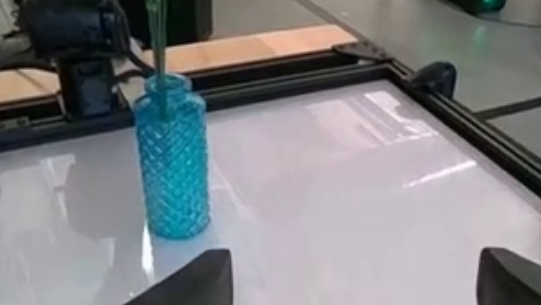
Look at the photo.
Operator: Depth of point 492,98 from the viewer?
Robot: 2609 mm
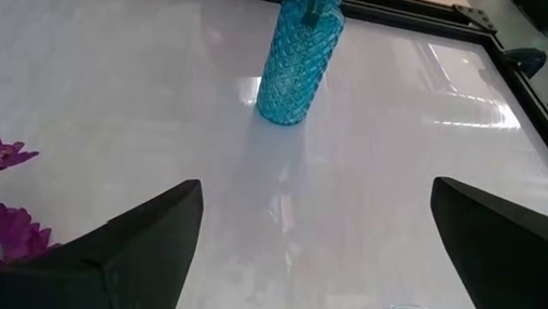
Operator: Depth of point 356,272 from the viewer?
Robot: 280 mm
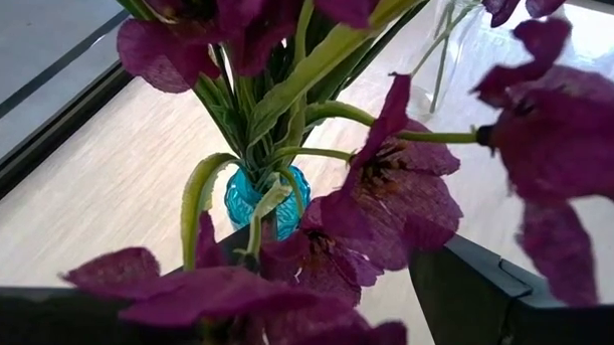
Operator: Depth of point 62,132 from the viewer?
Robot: 342 mm
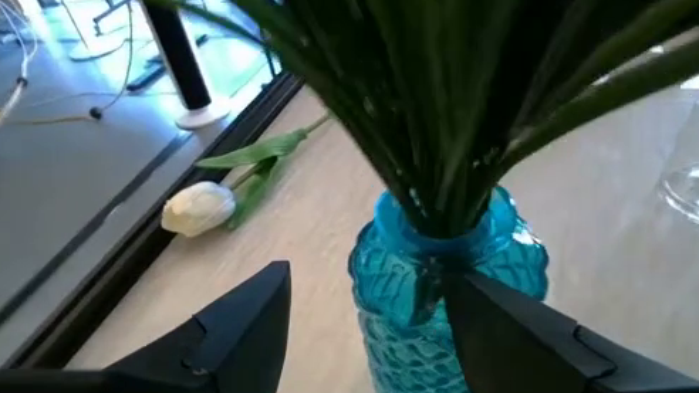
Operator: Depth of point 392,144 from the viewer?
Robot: 93 mm
